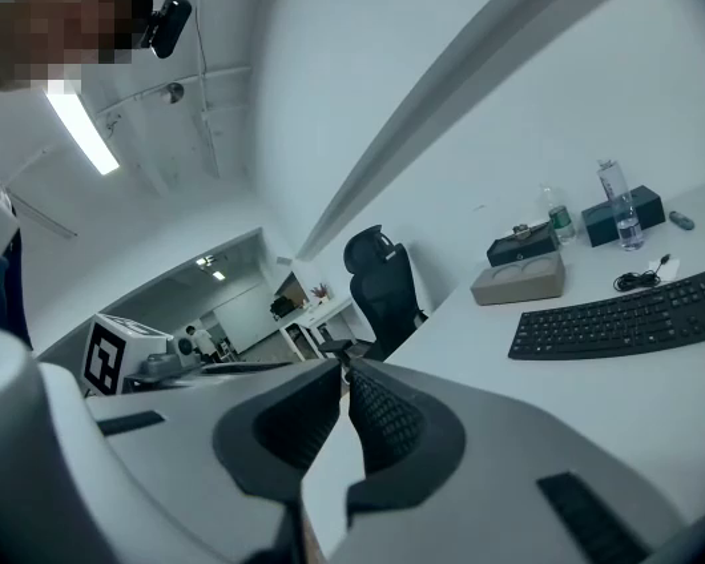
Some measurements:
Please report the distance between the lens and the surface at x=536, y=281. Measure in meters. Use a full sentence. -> Looking through the camera, the surface at x=536, y=281 is about 0.382m away.
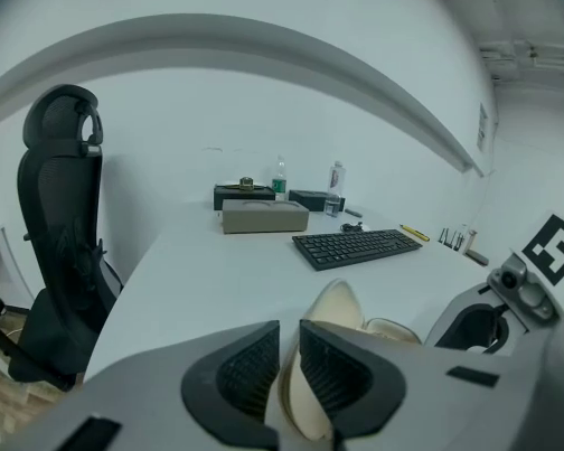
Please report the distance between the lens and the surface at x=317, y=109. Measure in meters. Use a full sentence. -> Looking through the camera, the surface at x=317, y=109 is about 0.729m away.
